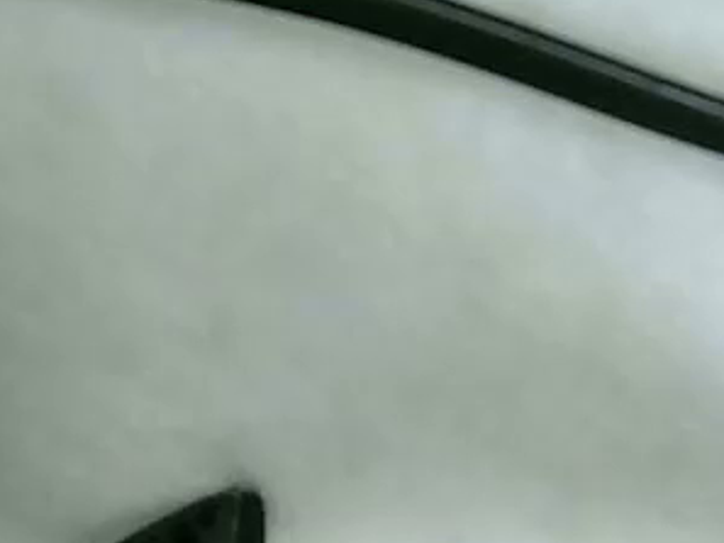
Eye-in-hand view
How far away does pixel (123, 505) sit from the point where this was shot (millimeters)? Roughly 152 mm from the viewpoint.
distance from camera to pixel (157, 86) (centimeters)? The depth is 13 cm.
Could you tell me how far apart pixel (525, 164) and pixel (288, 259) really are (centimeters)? Roughly 3 cm.
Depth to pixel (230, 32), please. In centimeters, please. Close to 13 cm.
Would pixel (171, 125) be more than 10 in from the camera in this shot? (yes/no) no
